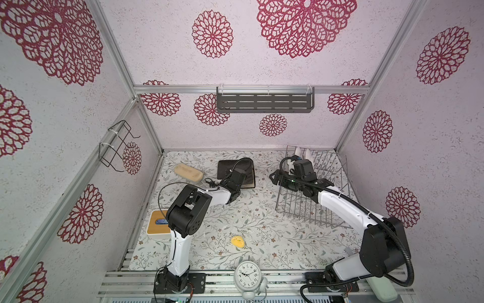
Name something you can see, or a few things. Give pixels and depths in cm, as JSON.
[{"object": "white round plate front", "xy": [298, 150], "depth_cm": 100.8}, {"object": "yellow small piece", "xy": [238, 241], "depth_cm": 84.0}, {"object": "white alarm clock", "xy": [247, 278], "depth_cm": 73.2}, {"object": "tan sponge block", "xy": [184, 171], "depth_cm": 107.6}, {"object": "wire dish rack", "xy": [334, 167], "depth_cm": 115.0}, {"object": "pale green bottle", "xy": [383, 289], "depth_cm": 71.8}]
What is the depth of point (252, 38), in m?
0.785
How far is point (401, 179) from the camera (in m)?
0.801
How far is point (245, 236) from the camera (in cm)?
88.1
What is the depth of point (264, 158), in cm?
119.8
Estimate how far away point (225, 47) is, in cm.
81.0
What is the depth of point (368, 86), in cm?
93.8
